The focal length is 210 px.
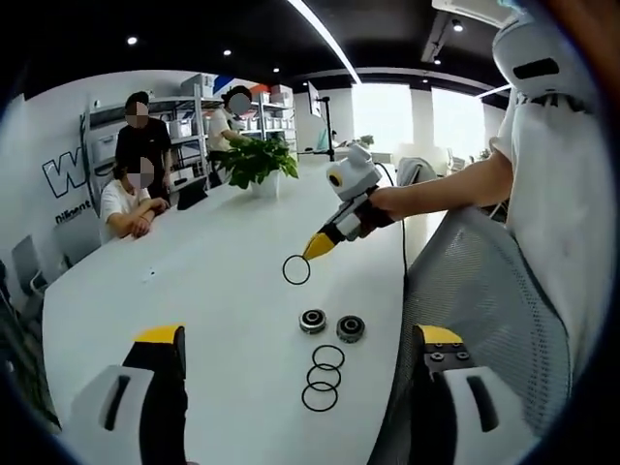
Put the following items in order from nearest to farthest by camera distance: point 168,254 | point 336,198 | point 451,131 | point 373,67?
point 168,254 → point 336,198 → point 373,67 → point 451,131

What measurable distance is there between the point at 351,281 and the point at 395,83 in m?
6.02

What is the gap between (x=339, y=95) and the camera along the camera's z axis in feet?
15.55

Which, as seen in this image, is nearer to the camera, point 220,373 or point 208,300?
point 220,373

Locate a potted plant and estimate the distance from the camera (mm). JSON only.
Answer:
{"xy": [253, 160], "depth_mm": 838}

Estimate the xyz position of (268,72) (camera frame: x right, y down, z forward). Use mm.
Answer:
(-847, -3782, 3569)

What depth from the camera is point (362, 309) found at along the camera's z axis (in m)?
0.32

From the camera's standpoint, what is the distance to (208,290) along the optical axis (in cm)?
38.6

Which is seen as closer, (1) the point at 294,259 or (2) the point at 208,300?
(2) the point at 208,300

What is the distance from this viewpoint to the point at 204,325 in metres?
0.30

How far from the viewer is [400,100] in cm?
418.6

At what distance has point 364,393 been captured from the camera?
0.619ft

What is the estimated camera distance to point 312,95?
1.79 meters

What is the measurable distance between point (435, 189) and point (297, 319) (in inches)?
12.56

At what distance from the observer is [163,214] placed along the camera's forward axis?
915 mm

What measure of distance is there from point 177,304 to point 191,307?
0.126 ft

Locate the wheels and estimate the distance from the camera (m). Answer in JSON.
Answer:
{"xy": [312, 321], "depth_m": 0.287}

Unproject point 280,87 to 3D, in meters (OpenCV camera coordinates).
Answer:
(-0.607, -3.594, 4.006)

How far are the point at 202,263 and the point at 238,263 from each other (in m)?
0.10
